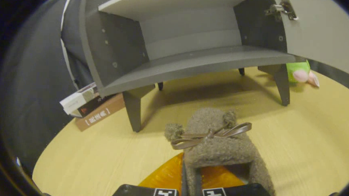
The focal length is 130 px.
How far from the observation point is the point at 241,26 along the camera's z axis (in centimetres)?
31.4

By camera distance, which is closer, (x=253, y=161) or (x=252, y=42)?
(x=253, y=161)

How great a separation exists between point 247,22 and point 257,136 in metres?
0.341

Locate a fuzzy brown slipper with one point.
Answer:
(214, 145)

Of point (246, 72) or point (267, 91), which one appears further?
point (246, 72)

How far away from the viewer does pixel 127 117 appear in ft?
1.146

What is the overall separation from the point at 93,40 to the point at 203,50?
0.289 meters

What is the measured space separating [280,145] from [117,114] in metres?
0.420

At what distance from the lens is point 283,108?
0.679ft

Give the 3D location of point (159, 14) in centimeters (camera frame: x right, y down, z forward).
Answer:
(-5.8, -30.3, 33.4)

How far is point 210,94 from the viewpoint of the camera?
1.132 ft

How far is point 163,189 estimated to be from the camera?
6.6cm

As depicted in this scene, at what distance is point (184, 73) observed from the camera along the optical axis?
0.174 m

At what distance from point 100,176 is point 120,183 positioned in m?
0.055

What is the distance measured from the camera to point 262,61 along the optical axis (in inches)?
5.87

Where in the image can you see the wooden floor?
[329,137]

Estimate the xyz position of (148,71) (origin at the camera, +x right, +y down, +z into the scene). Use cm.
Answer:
(-4.4, -5.1, 21.8)

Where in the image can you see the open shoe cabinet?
[188, 62]

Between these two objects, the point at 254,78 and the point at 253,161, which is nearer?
the point at 253,161

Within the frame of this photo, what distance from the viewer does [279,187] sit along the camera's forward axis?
0.078 m
